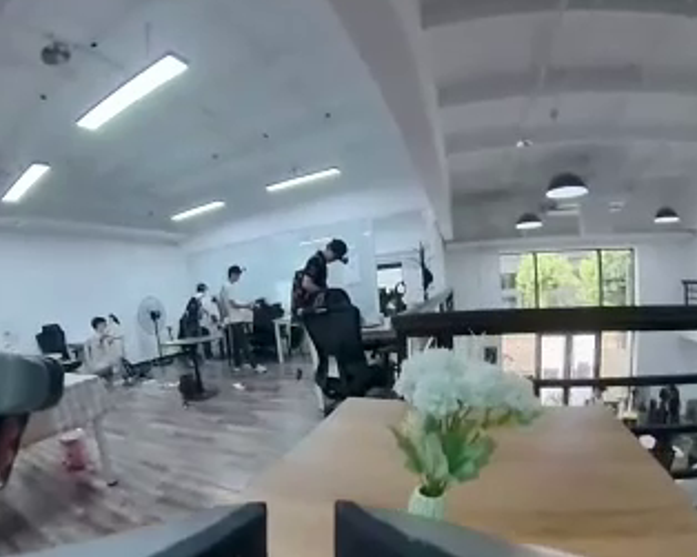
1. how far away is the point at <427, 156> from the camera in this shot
Measured from the camera, the point at <427, 156> is 279cm away.
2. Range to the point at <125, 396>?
The depth of the point at <125, 396> is 361cm.
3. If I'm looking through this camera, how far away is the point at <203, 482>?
The camera depth at the point at <203, 482> is 173cm.
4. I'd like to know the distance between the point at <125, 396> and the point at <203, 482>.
The point at <203, 482> lies at a distance from the point at <125, 396> of about 277cm.
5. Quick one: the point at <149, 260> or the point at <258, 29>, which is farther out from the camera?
Between the point at <149, 260> and the point at <258, 29>, the one that lies farther from the camera is the point at <149, 260>.
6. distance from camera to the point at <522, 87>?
The camera depth at the point at <522, 87> is 398cm.
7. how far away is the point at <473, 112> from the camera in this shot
The distance from the camera to the point at <473, 112> is 452cm.
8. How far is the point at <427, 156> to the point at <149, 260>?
The straight-line distance between the point at <427, 156> and the point at <149, 260> is 535cm.
